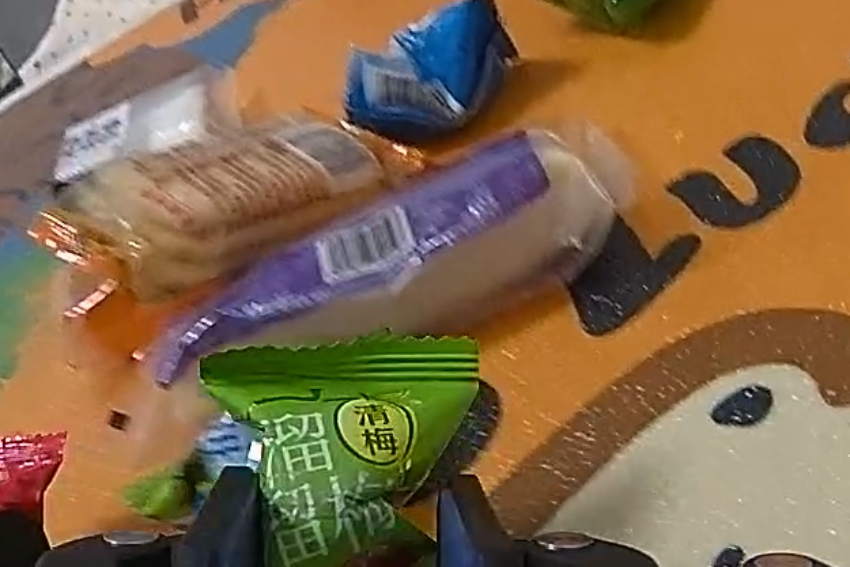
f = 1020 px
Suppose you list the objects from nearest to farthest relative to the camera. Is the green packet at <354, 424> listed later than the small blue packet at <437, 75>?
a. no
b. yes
a. no
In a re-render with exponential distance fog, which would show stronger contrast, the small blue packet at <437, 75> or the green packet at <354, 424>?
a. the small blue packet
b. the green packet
b. the green packet
